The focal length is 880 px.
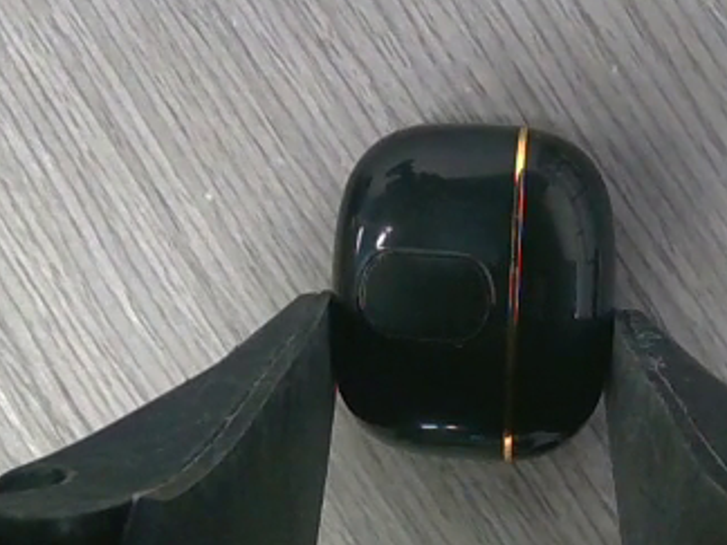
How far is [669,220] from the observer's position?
14.5 centimetres

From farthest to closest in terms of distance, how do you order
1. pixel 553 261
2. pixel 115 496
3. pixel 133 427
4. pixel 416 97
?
pixel 416 97 > pixel 553 261 > pixel 133 427 > pixel 115 496

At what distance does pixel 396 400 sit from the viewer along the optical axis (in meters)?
0.14

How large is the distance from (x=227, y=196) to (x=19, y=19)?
1.98 inches

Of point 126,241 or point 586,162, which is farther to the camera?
point 126,241

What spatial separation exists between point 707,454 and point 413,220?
6.1cm

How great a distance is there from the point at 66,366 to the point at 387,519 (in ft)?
0.21

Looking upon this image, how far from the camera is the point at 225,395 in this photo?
0.10 m

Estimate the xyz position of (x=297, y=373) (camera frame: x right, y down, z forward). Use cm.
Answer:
(-0.8, 1.3, 11.6)

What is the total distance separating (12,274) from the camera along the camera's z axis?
17.0cm

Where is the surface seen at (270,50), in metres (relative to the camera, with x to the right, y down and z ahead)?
(-0.016, -0.039, 0.157)

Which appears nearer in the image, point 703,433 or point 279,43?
point 703,433

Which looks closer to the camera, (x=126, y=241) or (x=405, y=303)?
(x=405, y=303)

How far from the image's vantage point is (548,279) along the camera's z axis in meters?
0.13

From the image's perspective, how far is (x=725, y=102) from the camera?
141 millimetres

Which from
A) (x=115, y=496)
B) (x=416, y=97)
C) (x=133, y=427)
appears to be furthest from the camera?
(x=416, y=97)

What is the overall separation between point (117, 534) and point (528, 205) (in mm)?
82

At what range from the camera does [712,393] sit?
0.10m

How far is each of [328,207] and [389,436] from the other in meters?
0.04

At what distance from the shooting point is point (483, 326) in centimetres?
12.9

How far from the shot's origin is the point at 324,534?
0.16 meters

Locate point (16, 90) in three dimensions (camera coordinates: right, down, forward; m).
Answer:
(-0.062, -0.033, 0.167)

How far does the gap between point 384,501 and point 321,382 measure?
3.9cm
